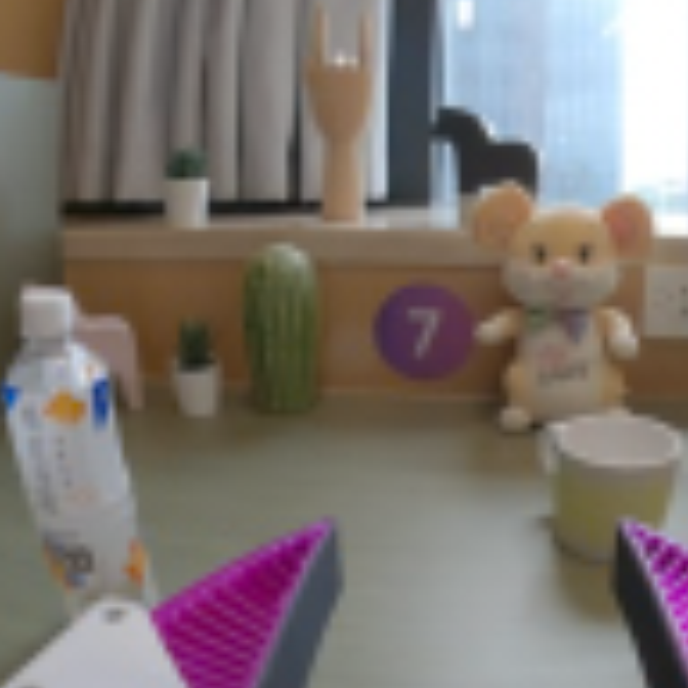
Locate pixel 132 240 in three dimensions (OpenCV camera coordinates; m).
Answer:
(-0.282, -0.128, 0.785)

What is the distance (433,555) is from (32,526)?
33.8cm

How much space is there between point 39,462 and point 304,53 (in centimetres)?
87.9

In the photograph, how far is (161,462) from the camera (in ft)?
1.992

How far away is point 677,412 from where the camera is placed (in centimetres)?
64.9

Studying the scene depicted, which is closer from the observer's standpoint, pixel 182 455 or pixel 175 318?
pixel 182 455

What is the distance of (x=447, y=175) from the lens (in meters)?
1.254

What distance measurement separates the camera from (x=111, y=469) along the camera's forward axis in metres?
0.315

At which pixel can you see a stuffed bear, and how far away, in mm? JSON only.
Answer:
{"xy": [555, 304], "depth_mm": 611}

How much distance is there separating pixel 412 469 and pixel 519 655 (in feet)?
0.849

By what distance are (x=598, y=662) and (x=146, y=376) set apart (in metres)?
0.676

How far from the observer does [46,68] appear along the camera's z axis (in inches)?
41.70

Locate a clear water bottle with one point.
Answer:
(68,426)

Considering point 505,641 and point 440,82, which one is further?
point 440,82

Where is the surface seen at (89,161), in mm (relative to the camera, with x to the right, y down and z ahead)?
(-456, -301, 999)

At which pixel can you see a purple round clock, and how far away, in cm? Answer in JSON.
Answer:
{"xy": [433, 333], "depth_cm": 73.3}

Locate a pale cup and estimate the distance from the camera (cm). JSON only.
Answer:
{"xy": [619, 483], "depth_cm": 38.0}

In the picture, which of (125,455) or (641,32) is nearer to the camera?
(125,455)

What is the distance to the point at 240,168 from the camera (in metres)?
1.017

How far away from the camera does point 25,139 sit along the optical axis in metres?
0.691

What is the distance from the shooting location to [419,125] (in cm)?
114.5
